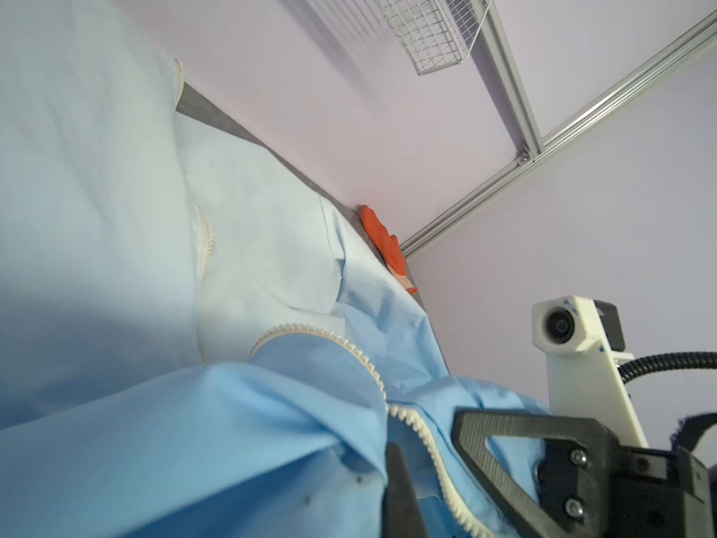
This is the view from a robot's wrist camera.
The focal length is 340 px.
The real-world distance between point [519, 232] and point [684, 194] is approximately 28.8 cm.
The range from the camera to point [205, 173] is 30.6 cm.
The distance from the camera to point [35, 43] is 17.8 cm.
The distance from the camera to point [64, 118] is 18.4 cm.
Of the two, point [684, 194] and point [153, 49], the farther is point [684, 194].
Point [519, 232] has a depth from the camera of 77.5 cm.
As far as I can tell, point [389, 147] is 69.5 cm from the camera.
